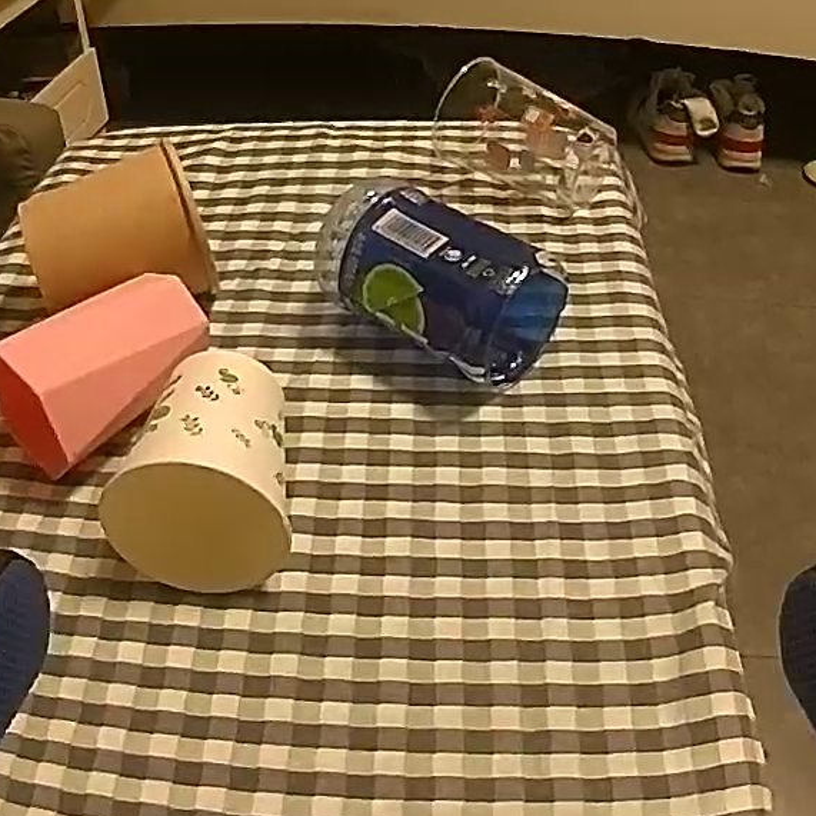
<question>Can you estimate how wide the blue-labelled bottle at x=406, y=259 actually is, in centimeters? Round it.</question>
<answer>Roughly 6 centimeters.</answer>
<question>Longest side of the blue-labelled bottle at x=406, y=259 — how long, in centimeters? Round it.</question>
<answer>It measures roughly 12 centimeters.</answer>
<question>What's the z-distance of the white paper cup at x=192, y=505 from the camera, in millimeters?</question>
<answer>Roughly 305 millimeters from the viewpoint.</answer>
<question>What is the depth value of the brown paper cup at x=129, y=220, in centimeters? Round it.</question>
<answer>Approximately 42 centimeters.</answer>
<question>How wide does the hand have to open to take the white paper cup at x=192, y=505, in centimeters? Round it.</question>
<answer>Around 6 centimeters, I'd say.</answer>
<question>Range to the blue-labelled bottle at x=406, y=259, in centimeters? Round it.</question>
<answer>40 centimeters.</answer>
